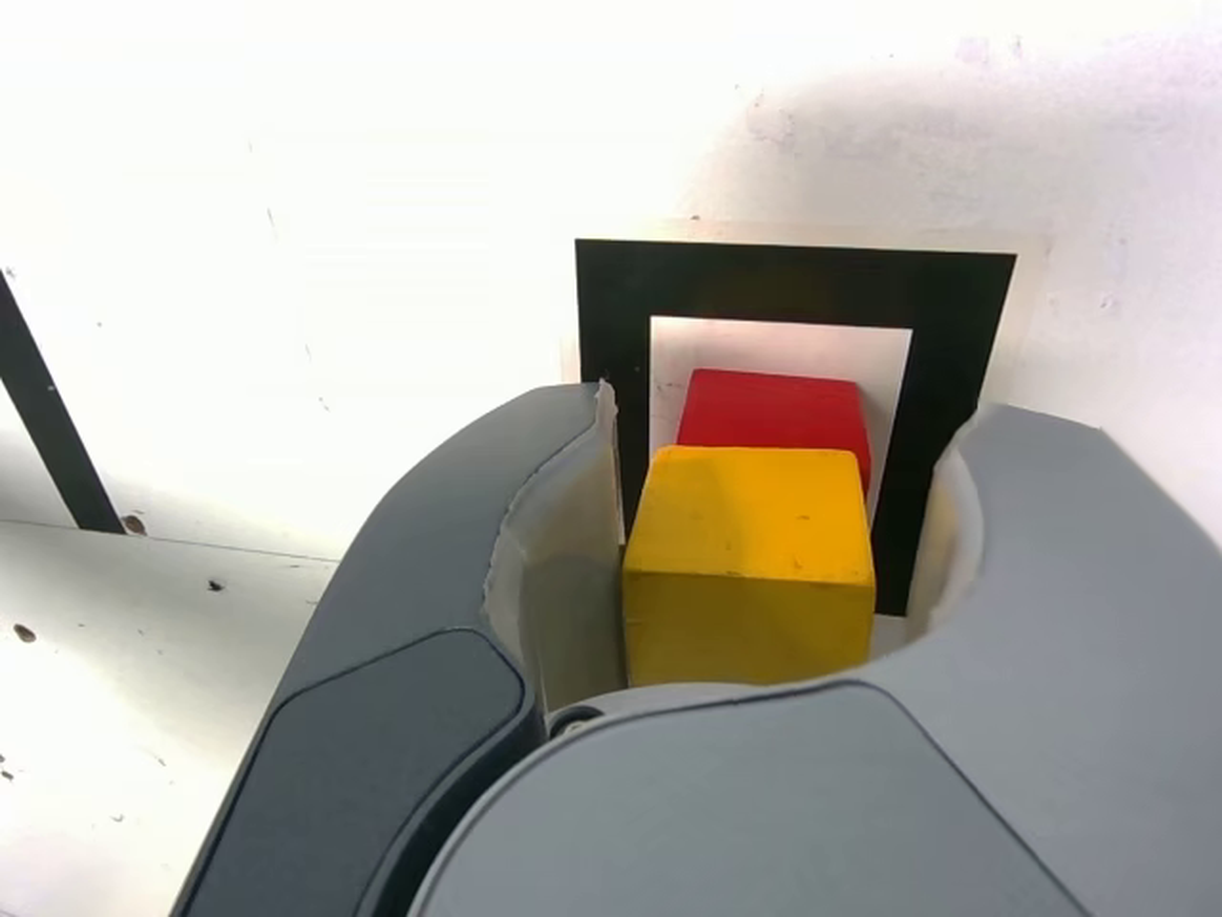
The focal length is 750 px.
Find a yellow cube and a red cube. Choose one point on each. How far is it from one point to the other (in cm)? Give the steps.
Yellow cube: pixel (747, 566), depth ≈ 11.9 cm
Red cube: pixel (776, 405), depth ≈ 17.0 cm
Difference in the image plane ≈ 3.3 cm
Depth difference = 17.0 - 11.9 = 5.1 cm
Total distance = sqrt(difference in the image plane^2 + depth difference^2) = sqrt(3.3^2 + 5.1^2) = 6.1 cm
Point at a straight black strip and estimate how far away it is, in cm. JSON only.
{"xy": [48, 430], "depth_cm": 24.3}
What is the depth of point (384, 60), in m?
0.162
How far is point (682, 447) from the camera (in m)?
0.147
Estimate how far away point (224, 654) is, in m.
0.289
